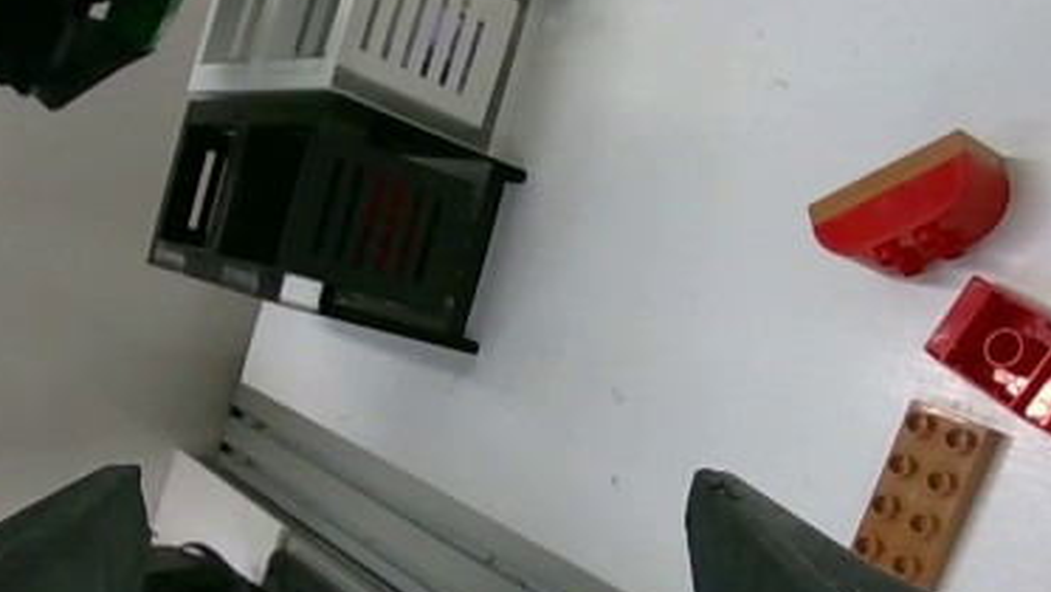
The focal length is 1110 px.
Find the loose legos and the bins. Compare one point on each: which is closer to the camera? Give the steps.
Loose legos: at (931, 491), depth ≈ 38.3 cm
Bins: at (362, 9), depth ≈ 55.3 cm
Compare the depths: 38.3 < 55.3
Closer: loose legos
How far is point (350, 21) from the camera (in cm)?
55.0
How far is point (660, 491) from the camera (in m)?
0.494
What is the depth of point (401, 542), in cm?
64.9
